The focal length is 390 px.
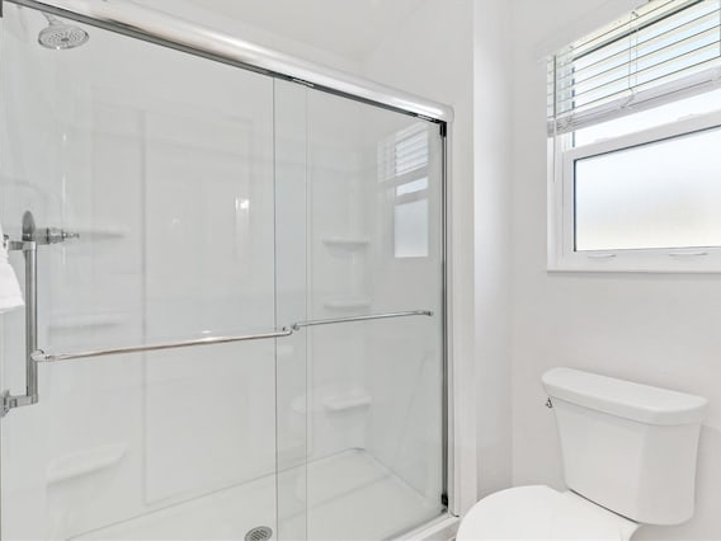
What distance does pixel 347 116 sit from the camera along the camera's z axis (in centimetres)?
147

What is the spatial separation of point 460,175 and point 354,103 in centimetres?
49

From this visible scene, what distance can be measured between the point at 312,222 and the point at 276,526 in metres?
1.07

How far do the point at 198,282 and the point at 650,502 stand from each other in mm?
1578

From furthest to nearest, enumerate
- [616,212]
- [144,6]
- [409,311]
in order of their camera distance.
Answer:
1. [409,311]
2. [616,212]
3. [144,6]

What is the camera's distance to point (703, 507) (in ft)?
3.46

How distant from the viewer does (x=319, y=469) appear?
1.47 meters

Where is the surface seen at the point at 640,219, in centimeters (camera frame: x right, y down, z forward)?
(93, -17, 125)

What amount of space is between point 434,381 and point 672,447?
31.8 inches

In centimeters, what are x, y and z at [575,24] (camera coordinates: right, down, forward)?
(76, -87, 135)

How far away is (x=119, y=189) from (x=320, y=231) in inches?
26.7

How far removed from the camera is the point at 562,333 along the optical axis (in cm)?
140

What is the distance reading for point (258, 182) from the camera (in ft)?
4.76

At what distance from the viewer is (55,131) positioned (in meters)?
1.12

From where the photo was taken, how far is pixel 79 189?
1.19m

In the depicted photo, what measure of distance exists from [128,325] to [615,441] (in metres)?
1.56

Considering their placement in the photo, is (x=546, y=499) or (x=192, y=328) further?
(x=192, y=328)

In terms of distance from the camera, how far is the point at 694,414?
985 millimetres

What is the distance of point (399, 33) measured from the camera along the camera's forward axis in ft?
6.15

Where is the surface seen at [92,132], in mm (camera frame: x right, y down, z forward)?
(-823, -423, 1228)

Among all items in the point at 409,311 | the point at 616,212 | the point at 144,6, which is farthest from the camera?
the point at 409,311

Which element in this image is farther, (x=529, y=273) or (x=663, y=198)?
(x=529, y=273)

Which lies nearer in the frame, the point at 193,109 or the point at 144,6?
the point at 144,6
